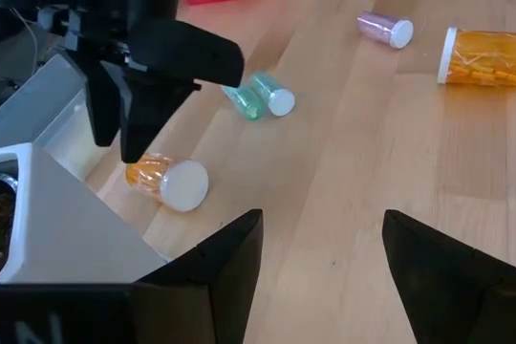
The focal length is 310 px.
up/down move to align with the pink bottle located at x=385, y=29 (tool frame): up 9.1 centimetres
required lateral move for the white pot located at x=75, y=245: left
gripper approach distance the small orange bottle located at x=489, y=58: 17.4 centimetres
alignment offset from the gripper axis to the small orange bottle located at x=489, y=58: right 15.0 centimetres, up 6.0 centimetres
L/R of the white cap located at x=183, y=186 w.r.t. gripper: left
fingertips to the white cap located at x=183, y=186 along approach axis: 15.3 centimetres
the white pot up/down offset (gripper frame): down 2.4 centimetres
distance from camera to the white pot: 14.3 centimetres
